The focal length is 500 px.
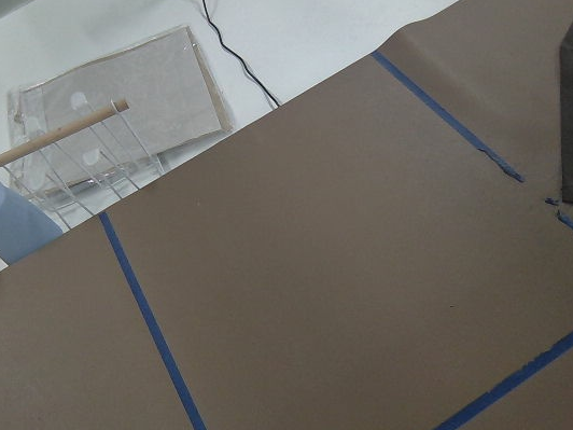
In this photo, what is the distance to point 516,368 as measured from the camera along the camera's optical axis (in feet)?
1.458

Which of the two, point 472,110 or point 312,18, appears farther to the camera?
point 312,18

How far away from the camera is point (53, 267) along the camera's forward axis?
1.898ft

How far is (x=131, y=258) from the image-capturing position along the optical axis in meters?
0.567

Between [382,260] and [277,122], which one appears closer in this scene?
[382,260]

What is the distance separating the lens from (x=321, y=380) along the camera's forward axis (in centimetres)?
46.6

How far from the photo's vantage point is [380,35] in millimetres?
820

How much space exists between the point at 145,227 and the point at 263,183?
0.147 m

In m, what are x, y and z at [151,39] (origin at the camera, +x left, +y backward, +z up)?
(0.244, -0.900, 0.318)

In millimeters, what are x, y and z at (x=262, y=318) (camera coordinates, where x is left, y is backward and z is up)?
(25, -506, -105)

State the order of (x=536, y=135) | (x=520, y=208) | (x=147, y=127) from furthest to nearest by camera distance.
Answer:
1. (x=147, y=127)
2. (x=536, y=135)
3. (x=520, y=208)

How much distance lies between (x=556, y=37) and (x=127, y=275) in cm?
58.5

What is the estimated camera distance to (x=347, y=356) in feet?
1.553

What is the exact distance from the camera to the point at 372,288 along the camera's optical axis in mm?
502

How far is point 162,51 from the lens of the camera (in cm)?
87.7

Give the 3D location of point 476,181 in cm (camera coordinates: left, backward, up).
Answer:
(-20.2, -54.0, 3.5)

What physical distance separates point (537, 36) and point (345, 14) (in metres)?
0.336

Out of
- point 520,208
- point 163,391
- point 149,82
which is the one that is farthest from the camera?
point 149,82

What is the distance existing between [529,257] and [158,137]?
1.760ft

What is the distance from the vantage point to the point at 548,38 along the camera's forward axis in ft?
2.038

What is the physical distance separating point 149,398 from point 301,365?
0.152 meters

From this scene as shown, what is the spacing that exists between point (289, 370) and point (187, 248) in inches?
7.05

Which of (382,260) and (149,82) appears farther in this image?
(149,82)
